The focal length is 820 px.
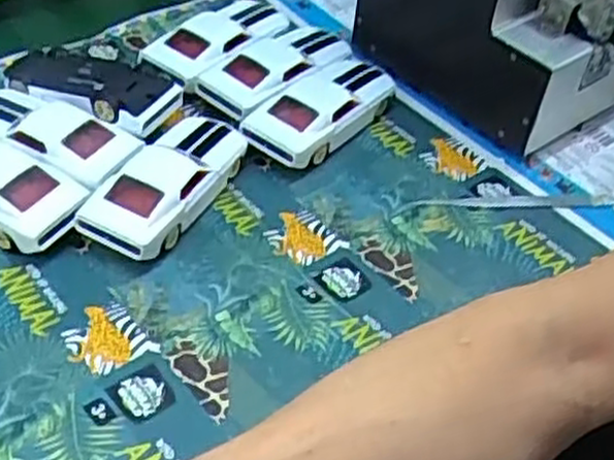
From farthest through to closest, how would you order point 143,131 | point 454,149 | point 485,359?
point 454,149, point 143,131, point 485,359

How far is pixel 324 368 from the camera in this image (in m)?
0.454

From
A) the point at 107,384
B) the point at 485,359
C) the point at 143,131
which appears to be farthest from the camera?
the point at 143,131

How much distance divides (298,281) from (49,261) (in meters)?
0.151

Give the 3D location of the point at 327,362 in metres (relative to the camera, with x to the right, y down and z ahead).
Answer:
(0.011, 0.074, 0.454)

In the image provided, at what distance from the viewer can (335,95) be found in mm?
575

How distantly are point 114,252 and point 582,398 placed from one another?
0.899 feet

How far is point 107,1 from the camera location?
2.447 ft

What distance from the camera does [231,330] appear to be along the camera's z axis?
1.519 ft

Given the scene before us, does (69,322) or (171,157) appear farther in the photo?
(171,157)

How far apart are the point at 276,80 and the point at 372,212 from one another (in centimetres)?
12.1

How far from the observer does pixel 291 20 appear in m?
0.661

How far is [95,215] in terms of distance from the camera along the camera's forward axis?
481mm

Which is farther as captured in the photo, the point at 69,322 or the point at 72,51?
the point at 72,51

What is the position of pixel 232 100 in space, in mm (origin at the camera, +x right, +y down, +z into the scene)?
(-53, -93, 583)

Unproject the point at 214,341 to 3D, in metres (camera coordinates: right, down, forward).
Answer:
(-0.052, 0.063, 0.457)

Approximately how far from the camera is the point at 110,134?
0.530 meters

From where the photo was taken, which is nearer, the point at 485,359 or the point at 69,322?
the point at 485,359

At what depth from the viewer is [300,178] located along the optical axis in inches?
21.98

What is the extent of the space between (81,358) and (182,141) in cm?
16.3

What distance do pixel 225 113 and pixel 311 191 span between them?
9.5 cm

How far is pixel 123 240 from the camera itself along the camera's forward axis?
473 millimetres

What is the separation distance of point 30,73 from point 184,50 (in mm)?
112
